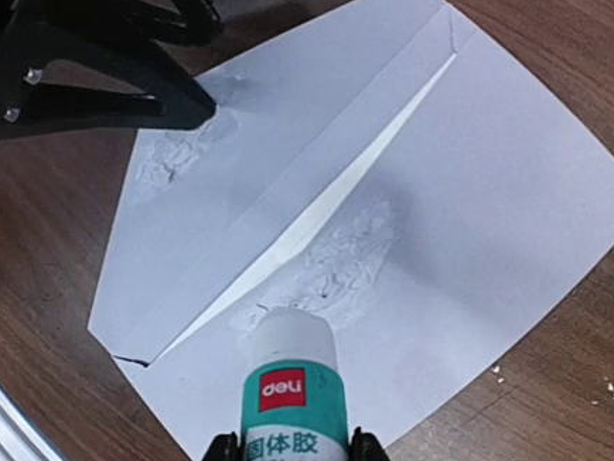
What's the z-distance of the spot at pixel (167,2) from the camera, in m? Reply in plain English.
Seen from the camera, the spot at pixel (167,2) lies at a depth of 0.208 metres.

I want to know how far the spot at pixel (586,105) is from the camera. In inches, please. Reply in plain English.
The camera sees the spot at pixel (586,105) at a depth of 6.2 inches.

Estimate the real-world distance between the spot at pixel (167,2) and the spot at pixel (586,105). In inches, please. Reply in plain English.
The actual distance between the spot at pixel (167,2) and the spot at pixel (586,105) is close to 7.6 inches.

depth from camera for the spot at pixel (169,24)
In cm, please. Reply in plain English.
The depth of the spot at pixel (169,24) is 16.3 centimetres.

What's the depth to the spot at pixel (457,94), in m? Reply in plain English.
The spot at pixel (457,94) appears at a camera distance of 0.171 metres.

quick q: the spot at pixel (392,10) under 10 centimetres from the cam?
No

